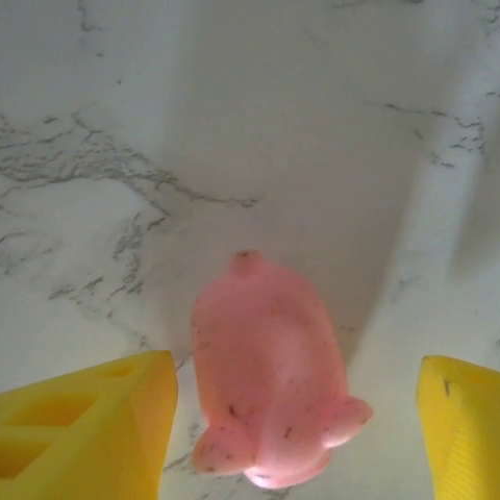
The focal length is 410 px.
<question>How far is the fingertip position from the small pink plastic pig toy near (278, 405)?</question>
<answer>I'd put it at 2.3 cm.</answer>
